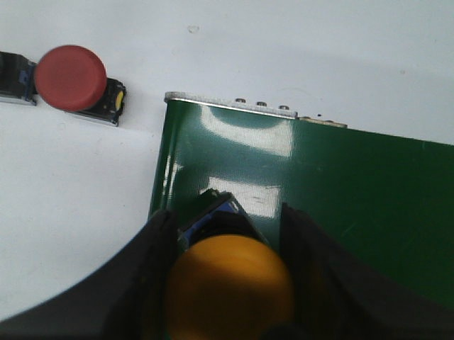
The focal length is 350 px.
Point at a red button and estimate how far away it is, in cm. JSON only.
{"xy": [69, 74], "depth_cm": 19.5}
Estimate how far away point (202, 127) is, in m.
0.206
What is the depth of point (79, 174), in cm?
26.2
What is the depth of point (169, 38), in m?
0.278
